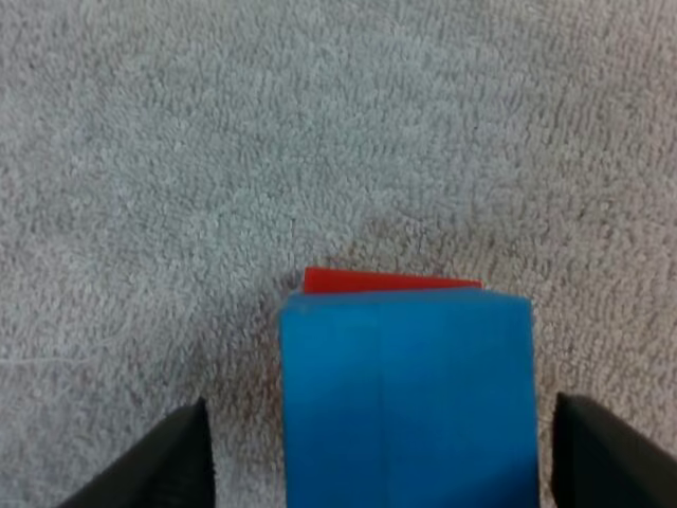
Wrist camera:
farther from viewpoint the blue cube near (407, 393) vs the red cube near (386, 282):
the red cube
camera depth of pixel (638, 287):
18.2 centimetres
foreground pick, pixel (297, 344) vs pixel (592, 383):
pixel (297, 344)
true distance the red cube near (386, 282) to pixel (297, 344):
4.1 centimetres
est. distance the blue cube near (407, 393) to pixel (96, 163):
11.7 centimetres
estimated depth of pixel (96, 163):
17.6 centimetres
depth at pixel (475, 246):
18.0 centimetres
